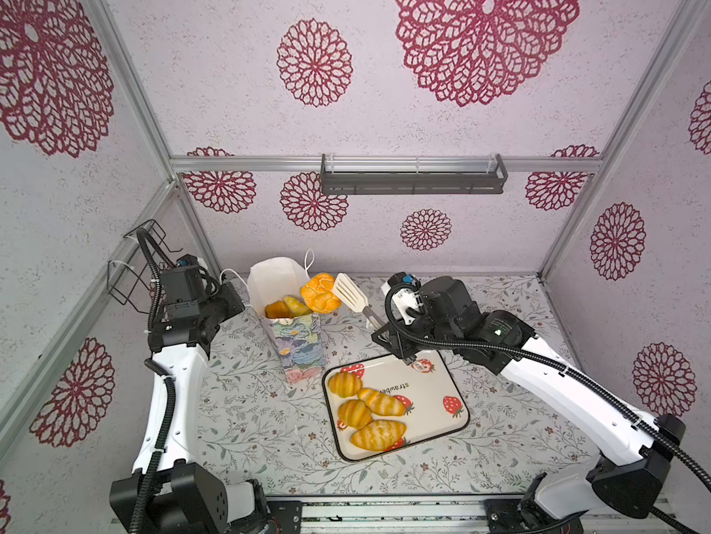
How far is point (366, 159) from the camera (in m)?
0.941
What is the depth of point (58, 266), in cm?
62.8
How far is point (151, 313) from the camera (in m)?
0.559
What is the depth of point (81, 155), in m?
0.675
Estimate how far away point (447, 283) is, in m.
0.509
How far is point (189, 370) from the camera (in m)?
0.489
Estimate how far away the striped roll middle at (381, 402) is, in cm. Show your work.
Opposite edges: (357, 393), (405, 411)
Actual size: about 13.5 cm
Size in pixels = sqrt((405 - 357)^2 + (411 - 393)^2) = 51 px
Focal length: about 340 px
Depth = focal length * actual size / size in pixels = 340 * 13.5 / 51 = 90.0 cm
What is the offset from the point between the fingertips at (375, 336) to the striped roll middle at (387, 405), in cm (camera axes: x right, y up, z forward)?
3.7, -19.4, 19.6
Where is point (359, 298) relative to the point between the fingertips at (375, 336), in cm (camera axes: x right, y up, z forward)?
-3.3, 7.5, -0.3
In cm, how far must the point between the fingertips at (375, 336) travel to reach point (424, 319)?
12.9
